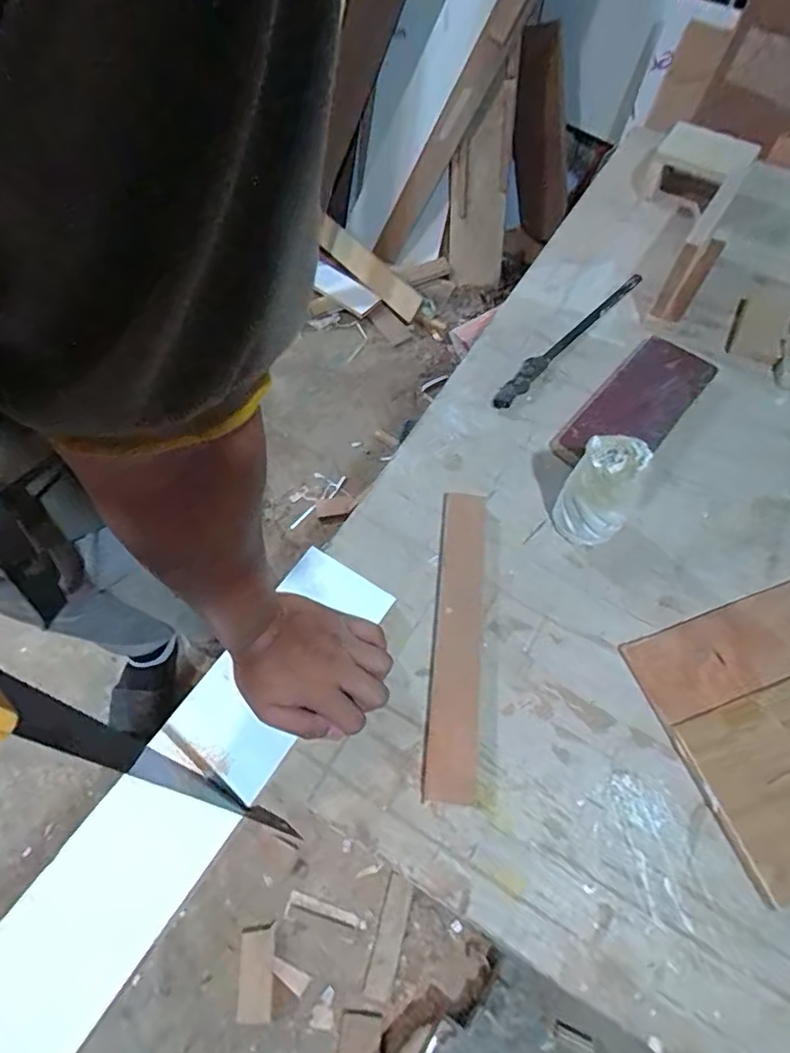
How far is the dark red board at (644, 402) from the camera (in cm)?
60.8
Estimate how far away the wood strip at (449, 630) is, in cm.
49.5
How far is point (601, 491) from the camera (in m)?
0.480
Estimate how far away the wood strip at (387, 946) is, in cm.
94.6
